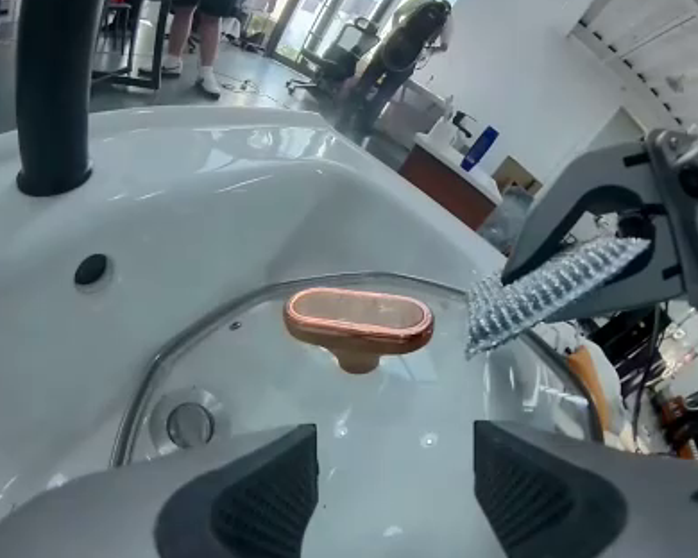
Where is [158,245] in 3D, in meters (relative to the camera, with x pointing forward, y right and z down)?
(0.174, -0.134, -0.024)

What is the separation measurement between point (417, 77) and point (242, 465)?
3.850 meters

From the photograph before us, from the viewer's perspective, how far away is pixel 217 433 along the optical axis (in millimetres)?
190

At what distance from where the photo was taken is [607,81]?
6.234 feet

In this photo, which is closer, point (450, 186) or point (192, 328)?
point (192, 328)

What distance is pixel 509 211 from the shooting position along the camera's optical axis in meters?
2.886

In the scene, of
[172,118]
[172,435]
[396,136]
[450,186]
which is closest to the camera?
[172,435]

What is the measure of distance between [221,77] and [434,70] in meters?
2.366

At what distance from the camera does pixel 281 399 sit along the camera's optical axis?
0.231 m

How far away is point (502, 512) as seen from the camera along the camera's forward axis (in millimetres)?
56

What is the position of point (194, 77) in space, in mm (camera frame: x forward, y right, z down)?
(1669, -1200, -1492)

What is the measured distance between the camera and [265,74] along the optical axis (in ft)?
8.820

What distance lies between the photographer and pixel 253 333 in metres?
0.265

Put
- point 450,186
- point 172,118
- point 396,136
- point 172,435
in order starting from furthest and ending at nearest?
point 396,136 > point 450,186 > point 172,118 > point 172,435

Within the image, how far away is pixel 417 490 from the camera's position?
0.181 meters

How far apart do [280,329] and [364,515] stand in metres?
0.189

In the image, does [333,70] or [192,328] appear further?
[333,70]

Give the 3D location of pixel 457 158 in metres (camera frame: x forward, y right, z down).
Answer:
(1.030, 0.444, -0.520)

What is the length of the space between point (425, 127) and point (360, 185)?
10.813 ft

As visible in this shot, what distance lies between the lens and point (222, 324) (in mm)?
254

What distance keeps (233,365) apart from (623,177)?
320 millimetres

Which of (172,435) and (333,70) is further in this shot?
(333,70)

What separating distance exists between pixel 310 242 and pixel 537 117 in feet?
12.094
